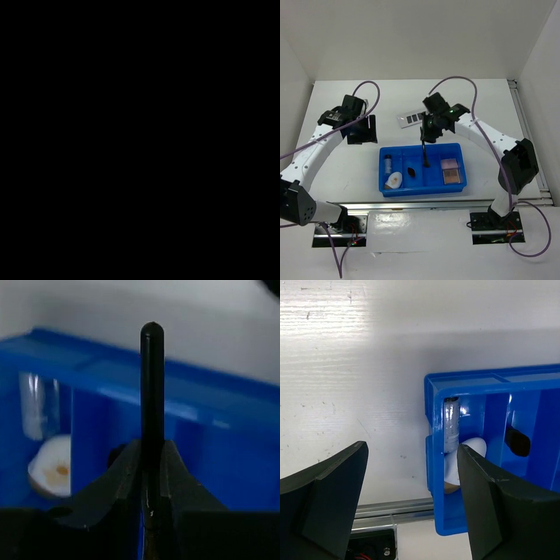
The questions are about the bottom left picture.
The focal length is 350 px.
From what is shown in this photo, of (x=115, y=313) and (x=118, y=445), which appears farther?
(x=118, y=445)

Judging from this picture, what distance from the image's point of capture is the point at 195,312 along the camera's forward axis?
0.26 m

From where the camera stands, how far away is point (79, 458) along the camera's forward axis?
0.979ft

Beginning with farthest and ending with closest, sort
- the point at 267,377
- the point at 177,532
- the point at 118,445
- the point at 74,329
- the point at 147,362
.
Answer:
the point at 118,445, the point at 74,329, the point at 267,377, the point at 147,362, the point at 177,532

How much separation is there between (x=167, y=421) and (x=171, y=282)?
11.6cm

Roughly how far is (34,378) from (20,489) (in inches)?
5.19

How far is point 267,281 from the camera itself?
0.23 m

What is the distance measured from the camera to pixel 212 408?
20.2 centimetres

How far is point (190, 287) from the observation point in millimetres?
254

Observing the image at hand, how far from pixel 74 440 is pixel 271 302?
184 mm

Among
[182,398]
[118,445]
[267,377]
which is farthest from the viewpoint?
[118,445]

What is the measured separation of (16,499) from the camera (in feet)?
1.22

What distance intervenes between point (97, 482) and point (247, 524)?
6.9 cm

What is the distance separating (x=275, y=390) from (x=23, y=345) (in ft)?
0.67

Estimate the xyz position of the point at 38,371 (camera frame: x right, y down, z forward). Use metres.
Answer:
(-0.068, -0.033, 0.238)

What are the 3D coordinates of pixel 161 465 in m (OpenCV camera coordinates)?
(0.007, 0.015, 0.112)

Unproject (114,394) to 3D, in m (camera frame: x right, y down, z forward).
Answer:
(-0.016, -0.016, 0.218)

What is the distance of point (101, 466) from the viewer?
33.2cm

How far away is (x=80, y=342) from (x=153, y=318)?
72 millimetres

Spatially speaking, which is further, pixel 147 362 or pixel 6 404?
pixel 6 404

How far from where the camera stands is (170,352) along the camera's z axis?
0.927ft

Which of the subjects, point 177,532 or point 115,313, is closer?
point 177,532

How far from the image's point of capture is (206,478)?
309 mm
